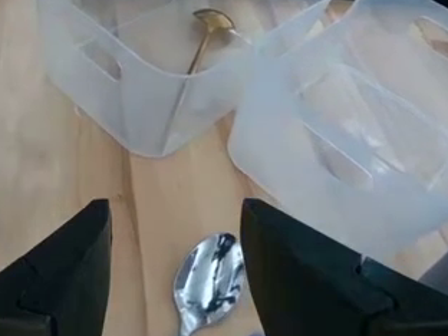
From the camera's point of view, which is nearer: the spot at pixel column 76, row 111 or the spot at pixel column 188, row 38?
[1] the spot at pixel column 76, row 111
[2] the spot at pixel column 188, row 38
[1]
From the camera's point of view, which is nearer: the spot at pixel column 218, row 279 or the spot at pixel column 42, row 62?
[1] the spot at pixel column 42, row 62
[2] the spot at pixel column 218, row 279
[2]
From the camera's point of view, which is nearer: the spot at pixel column 256, row 91 or the spot at pixel column 223, row 150?
[1] the spot at pixel column 256, row 91
[2] the spot at pixel column 223, row 150
[1]
Kindly provide the distance between the spot at pixel column 256, row 91 and the spot at pixel column 239, row 259.
[1] 9.8 cm
[2] 19.0 cm
[1]
